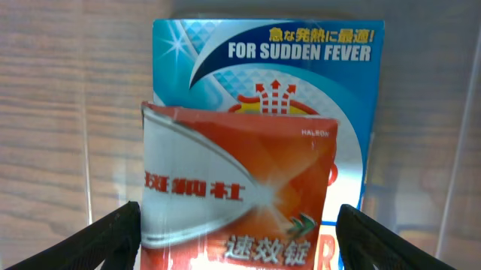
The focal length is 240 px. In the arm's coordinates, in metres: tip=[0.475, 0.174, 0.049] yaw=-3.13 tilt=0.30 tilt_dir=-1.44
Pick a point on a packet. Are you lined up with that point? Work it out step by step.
Packet: at (237, 166)
Where the gripper would land: (237, 223)
Offset right in the picture: about 0.000 m
Offset up in the picture: about 0.025 m
Picture right, in the arm's axes = (cos(yaw), sin(yaw)) = (cos(-3.13), sin(-3.13)) = (-1.000, -0.012)
Picture up, in the arm's axes = (-sin(yaw), cos(yaw)) = (0.012, -1.000)
Move = offset right * picture right + offset up * picture up = 0.000 * (-1.000, -0.012) + 0.025 * (0.012, -1.000) = (0.000, -0.025) m
Goal = tip + move = (0.475, 0.174) + (0.000, -0.025) = (0.475, 0.149) m
Length of the move = sqrt(0.000^2 + (-0.025)^2) = 0.025 m
Lined up (within 0.02 m)? 0.025 >= 0.02, so no
